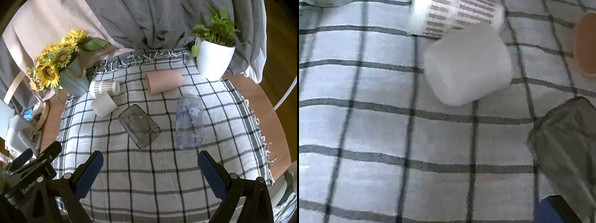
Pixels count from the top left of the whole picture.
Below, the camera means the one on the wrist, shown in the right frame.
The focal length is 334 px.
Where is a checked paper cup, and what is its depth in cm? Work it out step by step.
Pixel: (451, 7)
Opposite edges: (410, 4), (503, 22)
Size in the image = √((503 − 410)² + (22 − 4)²) = 95 px
True size ≈ 9.9 cm
Depth = focal length × true size / size in the image = 334 × 9.9 / 95 = 34.8 cm
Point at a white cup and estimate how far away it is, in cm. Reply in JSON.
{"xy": [471, 65], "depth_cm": 28.7}
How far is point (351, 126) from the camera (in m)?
0.316
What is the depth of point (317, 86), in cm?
34.3
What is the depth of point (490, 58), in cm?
28.7
